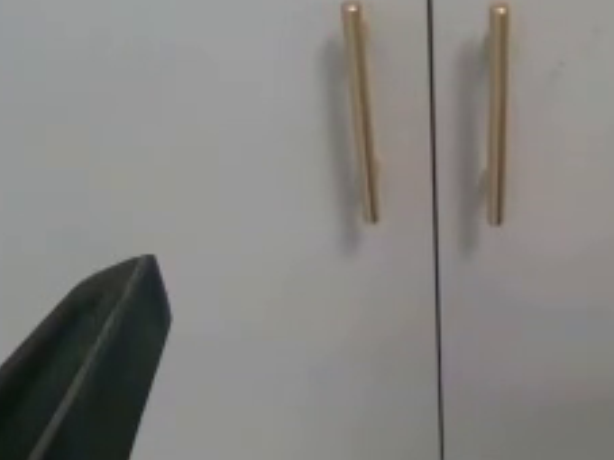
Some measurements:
Input: For this image, determine the depth of the surface at (371,120). Give it in millimetres.
Output: That's 517 millimeters.
Input: For this image, determine the depth of the surface at (98,128). Give it in millimetres.
Output: That's 554 millimeters.
Input: For this image, determine the depth of the surface at (204,50). Give it in millimetres.
Output: That's 508 millimeters.
